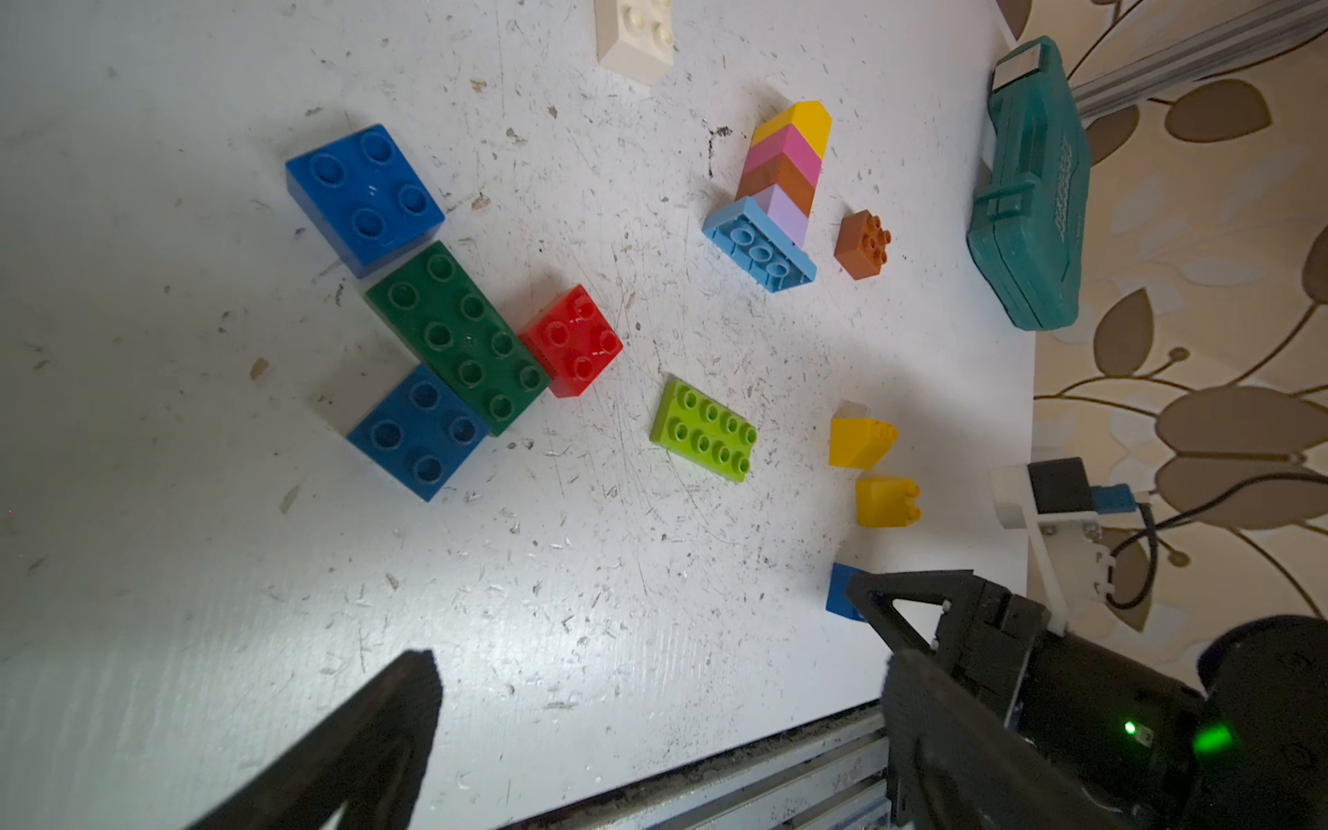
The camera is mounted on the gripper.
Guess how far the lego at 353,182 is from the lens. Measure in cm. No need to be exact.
14
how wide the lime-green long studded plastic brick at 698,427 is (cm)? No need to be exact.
3
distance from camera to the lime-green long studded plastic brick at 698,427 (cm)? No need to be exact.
24
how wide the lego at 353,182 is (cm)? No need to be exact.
3
